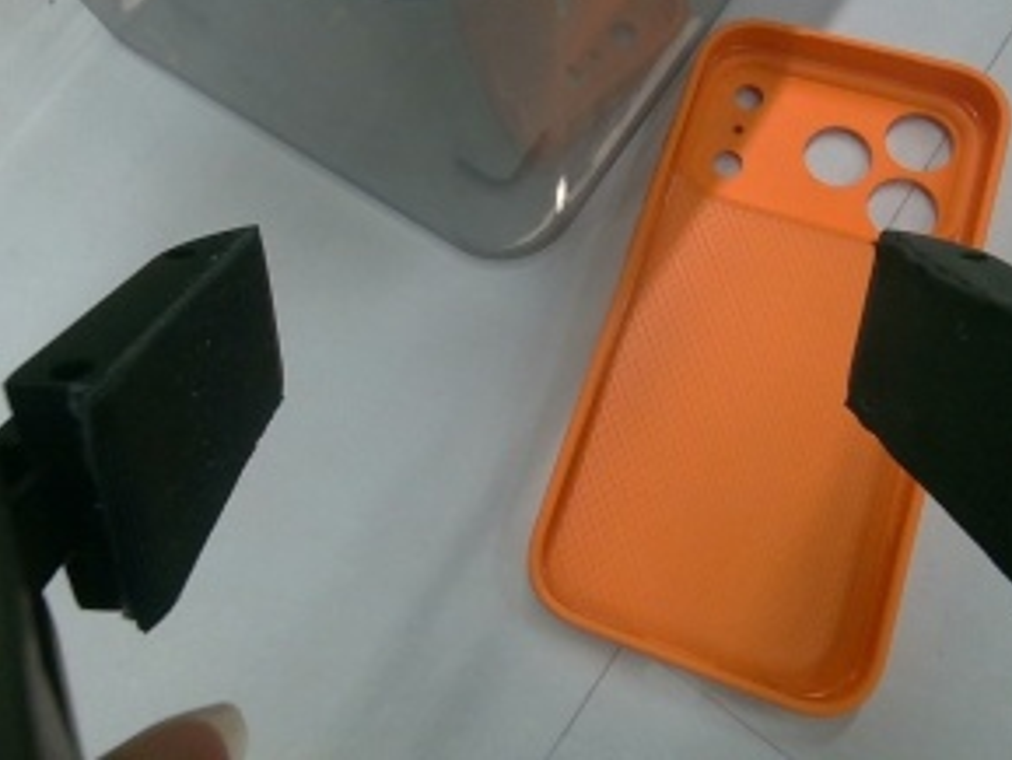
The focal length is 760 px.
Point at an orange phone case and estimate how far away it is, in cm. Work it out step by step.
Position in the image: (730, 523)
Endpoints: (693, 667), (840, 40)
Size in the image = √((840 - 693)² + (667 - 40)²) = 644 px
Physical size ≈ 15.5 cm
Depth = focal length × physical size / size in the image = 760 × 15.5 / 644 = 18.3 cm
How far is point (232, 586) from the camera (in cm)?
17.7
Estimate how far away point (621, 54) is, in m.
0.202
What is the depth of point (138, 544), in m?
0.073
